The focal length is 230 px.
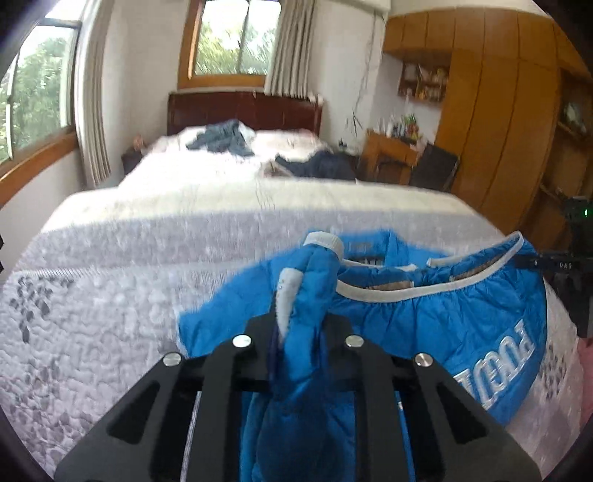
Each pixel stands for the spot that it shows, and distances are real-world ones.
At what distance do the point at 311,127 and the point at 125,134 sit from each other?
2.23 m

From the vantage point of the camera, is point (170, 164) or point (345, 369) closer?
point (345, 369)

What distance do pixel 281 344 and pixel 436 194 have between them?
88.9 cm

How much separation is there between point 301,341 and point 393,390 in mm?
43

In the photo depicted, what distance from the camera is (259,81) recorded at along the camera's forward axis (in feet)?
6.89

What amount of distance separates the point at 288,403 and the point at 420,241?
469 millimetres

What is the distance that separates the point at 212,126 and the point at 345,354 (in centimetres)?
243.8

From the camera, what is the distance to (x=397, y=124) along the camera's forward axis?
106.02 inches

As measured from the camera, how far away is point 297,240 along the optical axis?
1.278 ft

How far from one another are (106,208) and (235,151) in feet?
5.30

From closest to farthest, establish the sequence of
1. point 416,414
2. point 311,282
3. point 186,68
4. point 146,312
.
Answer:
point 416,414
point 311,282
point 146,312
point 186,68

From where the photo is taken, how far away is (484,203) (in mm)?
1331

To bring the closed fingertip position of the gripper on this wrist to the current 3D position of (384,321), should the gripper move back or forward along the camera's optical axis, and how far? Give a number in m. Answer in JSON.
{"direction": "forward", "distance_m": 0.067}

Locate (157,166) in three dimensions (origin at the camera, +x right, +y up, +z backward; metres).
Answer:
(-1.088, 0.599, -1.442)

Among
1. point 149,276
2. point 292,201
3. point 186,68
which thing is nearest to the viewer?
point 149,276

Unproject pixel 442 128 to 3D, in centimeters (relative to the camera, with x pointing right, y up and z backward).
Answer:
(134.5, 107.8, -160.5)

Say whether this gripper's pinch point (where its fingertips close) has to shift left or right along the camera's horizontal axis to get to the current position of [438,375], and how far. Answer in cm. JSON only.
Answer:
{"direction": "right", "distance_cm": 4.5}

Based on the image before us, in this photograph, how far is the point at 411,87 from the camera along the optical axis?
226.3 centimetres

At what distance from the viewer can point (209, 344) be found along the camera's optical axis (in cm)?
17.4

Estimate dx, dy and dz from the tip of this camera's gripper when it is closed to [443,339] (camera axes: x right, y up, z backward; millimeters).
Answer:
(149, -63, -54)

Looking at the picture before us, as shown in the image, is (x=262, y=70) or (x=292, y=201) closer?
(x=292, y=201)

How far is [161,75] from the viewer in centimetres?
169.7

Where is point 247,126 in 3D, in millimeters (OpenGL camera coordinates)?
(-580, 1347, -2330)

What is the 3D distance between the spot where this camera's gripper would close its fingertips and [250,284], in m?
0.15

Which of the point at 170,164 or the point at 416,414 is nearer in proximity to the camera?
the point at 416,414

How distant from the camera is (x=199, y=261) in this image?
315 millimetres

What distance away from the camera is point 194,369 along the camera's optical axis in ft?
0.22
